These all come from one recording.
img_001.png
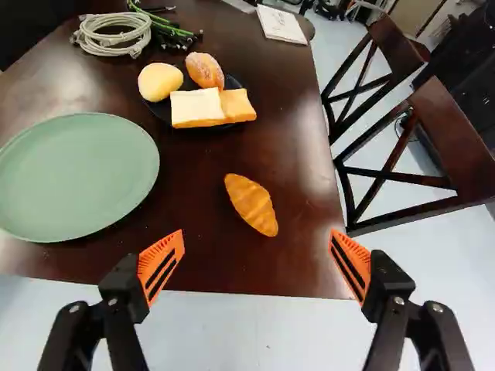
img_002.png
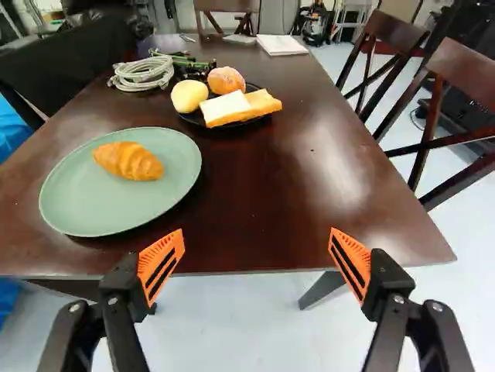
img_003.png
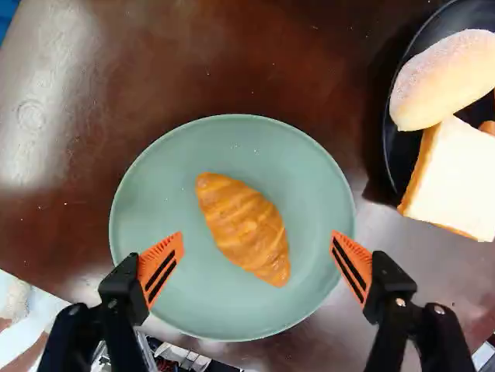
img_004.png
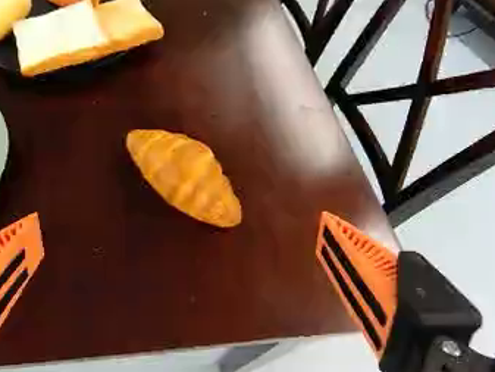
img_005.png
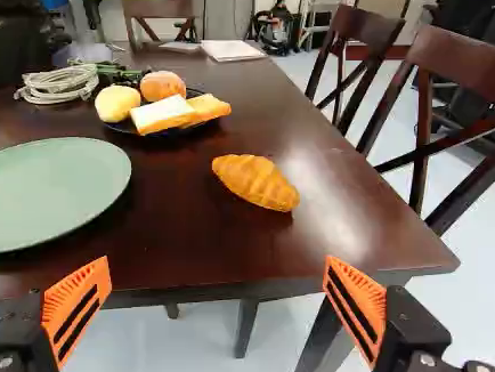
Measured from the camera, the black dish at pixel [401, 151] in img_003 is 19.9 centimeters away.
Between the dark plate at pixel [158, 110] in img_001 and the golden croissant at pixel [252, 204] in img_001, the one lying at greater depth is the dark plate.
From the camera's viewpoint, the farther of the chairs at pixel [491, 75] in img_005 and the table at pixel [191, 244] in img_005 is the chairs.
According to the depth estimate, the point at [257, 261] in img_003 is 17.0 centimeters from the camera.
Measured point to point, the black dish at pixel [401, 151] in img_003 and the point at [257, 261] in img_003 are 19.9 centimeters apart.
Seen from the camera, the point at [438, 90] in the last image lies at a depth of 286.3 centimeters.
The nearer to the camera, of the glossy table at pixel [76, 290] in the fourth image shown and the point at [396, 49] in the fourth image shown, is the glossy table at pixel [76, 290] in the fourth image shown.
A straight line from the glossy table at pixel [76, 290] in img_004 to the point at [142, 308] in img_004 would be 5.7 centimeters long.
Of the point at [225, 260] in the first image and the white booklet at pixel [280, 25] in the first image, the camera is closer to the point at [225, 260] in the first image.
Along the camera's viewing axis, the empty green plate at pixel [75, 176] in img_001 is 30.6 centimeters out.
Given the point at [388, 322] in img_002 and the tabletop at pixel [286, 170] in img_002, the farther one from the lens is the tabletop at pixel [286, 170] in img_002.
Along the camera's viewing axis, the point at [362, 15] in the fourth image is 197.2 centimeters out.
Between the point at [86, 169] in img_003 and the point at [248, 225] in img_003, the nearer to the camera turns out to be the point at [248, 225] in img_003.
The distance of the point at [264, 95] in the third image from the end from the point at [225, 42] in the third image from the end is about 5.6 centimeters.
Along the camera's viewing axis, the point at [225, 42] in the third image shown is 17.4 centimeters out.
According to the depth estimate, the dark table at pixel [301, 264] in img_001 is 32.9 centimeters from the camera.
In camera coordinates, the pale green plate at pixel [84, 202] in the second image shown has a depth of 29.0 centimeters.
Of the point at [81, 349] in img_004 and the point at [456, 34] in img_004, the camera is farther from the point at [456, 34] in img_004.
